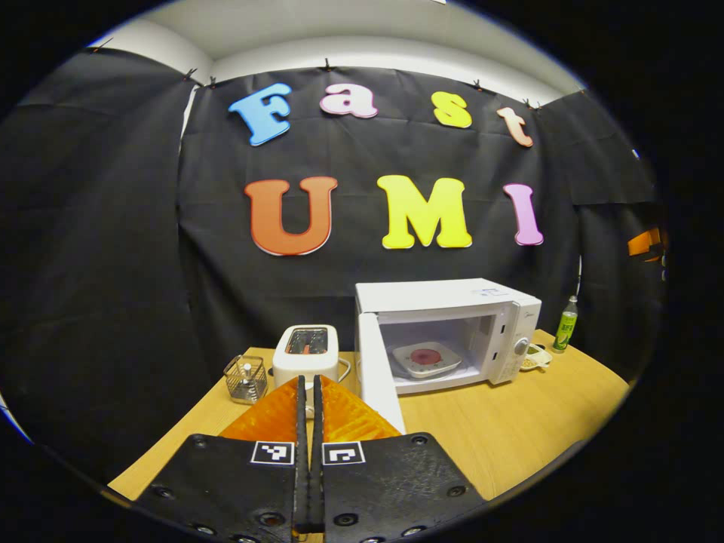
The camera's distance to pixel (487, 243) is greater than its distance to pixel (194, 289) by 15 centimetres.
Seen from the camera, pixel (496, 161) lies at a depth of 78 centimetres.
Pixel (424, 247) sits 80 centimetres from the camera.
